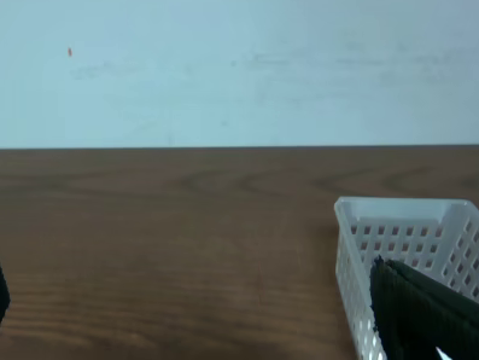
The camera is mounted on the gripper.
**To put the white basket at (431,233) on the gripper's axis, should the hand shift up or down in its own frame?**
down

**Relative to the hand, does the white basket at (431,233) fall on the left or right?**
right

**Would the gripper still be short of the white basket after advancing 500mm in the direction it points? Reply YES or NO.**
NO

